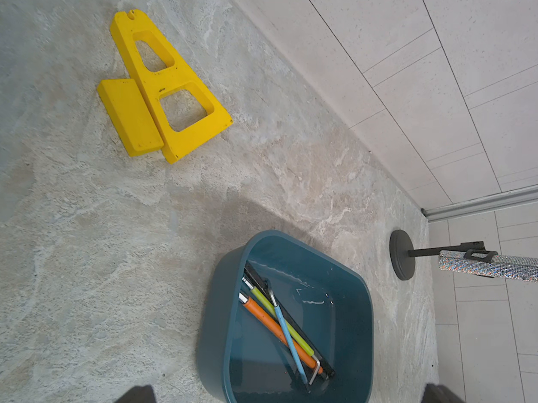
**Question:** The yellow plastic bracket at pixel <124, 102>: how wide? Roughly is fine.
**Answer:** about 3 cm

